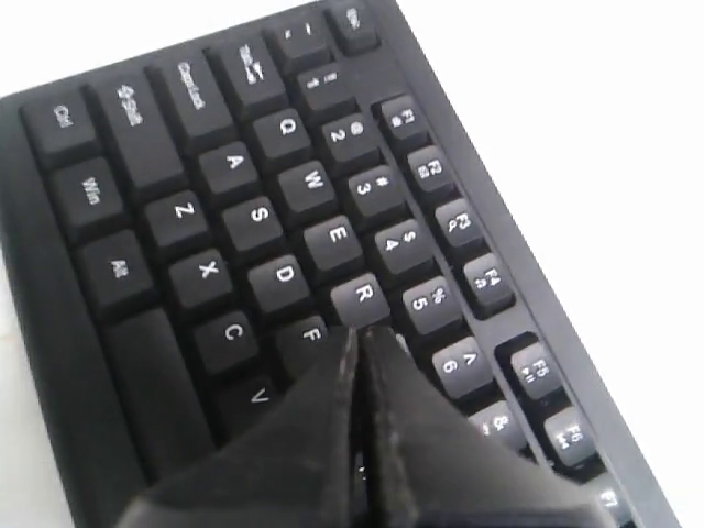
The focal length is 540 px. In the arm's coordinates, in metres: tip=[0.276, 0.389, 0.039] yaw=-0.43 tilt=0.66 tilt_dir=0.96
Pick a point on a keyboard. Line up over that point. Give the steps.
Keyboard: pixel (221, 197)
Where the gripper would land: (338, 395)
Offset right in the image ~ -0.036 m
Offset up in the image ~ 0.056 m
Image right, in the arm's axes = (cos(yaw), sin(yaw)) = (cos(-0.43), sin(-0.43)) = (0.909, -0.417)
Image up, in the arm's axes = (-sin(yaw), cos(yaw)) = (0.417, 0.909)
Move = offset right * image right + offset up * image up = -0.036 * (0.909, -0.417) + 0.056 * (0.417, 0.909) = (-0.009, 0.066) m
Target = tip + move = (0.276, 0.389) + (-0.009, 0.066) = (0.267, 0.455) m
Distance to move = sqrt((-0.009)**2 + 0.066**2) = 0.067 m
Lined up before moving (within 0.02 m)? 0.067 >= 0.02, so no
